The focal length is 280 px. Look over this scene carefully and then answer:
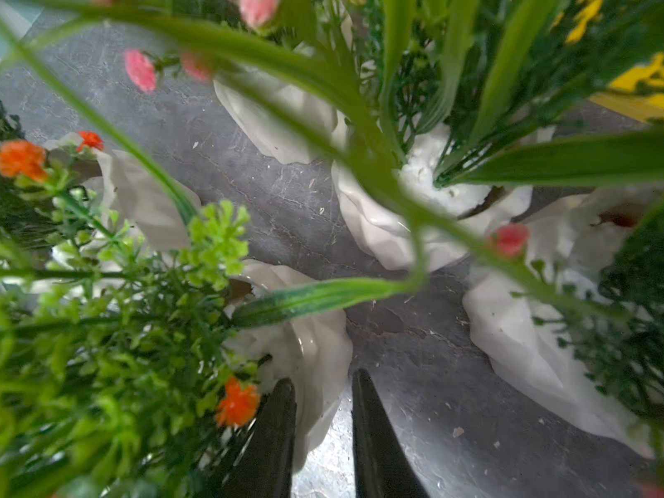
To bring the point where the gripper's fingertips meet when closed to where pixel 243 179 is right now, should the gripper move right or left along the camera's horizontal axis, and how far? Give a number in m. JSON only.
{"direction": "left", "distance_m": 0.065}

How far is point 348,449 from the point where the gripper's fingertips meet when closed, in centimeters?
9.5

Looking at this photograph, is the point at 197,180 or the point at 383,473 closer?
the point at 383,473

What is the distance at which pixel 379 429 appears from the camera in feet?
0.246

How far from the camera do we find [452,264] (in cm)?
17.5

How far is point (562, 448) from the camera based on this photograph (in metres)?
0.152

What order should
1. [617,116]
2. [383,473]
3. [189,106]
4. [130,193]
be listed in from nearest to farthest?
1. [383,473]
2. [130,193]
3. [617,116]
4. [189,106]

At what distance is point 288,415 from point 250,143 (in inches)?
7.52

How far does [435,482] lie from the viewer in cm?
15.8

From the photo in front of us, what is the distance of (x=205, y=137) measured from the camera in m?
0.227

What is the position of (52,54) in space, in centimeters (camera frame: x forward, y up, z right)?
(28.9, 20.3, -31.4)

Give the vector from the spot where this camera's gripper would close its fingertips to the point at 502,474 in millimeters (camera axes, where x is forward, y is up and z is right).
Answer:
(57, -61, 93)

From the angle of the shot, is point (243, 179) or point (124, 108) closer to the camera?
point (243, 179)

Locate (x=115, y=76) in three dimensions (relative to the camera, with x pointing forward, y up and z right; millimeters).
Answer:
(262, 160, -217)

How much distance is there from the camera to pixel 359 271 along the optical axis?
0.185 meters

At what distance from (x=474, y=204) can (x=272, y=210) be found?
134mm

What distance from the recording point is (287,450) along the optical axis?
2.97 inches

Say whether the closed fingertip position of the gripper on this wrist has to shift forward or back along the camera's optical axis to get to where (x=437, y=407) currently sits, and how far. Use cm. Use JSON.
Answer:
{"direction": "forward", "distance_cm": 6.8}

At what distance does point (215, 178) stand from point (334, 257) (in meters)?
0.115

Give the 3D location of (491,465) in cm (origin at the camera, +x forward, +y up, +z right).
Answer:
(15.5, -10.7, 8.4)

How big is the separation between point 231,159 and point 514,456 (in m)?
0.252

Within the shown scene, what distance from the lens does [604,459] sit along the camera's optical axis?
0.148 meters

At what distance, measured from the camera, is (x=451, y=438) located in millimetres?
160

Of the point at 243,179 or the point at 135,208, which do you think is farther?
the point at 243,179

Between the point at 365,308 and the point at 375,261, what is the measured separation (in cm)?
2.9

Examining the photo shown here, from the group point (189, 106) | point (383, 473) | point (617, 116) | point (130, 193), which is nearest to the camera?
point (383, 473)

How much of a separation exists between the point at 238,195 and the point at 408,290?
0.458ft
